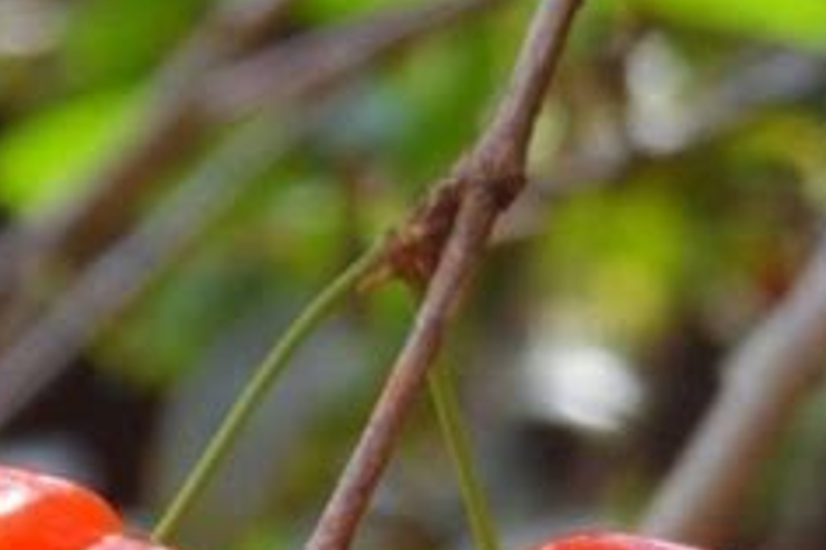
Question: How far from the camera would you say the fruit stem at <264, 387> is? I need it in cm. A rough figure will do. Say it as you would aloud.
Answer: twenty-one centimetres

